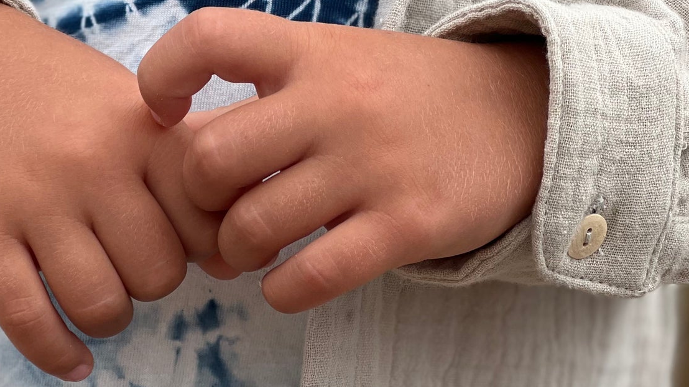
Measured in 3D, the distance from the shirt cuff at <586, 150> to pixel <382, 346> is 83mm.
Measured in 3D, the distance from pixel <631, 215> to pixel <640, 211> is 2mm.
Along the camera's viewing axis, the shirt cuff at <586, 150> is 313mm out.
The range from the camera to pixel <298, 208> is 301mm.
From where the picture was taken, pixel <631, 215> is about 323mm away.
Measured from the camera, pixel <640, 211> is 323mm away.
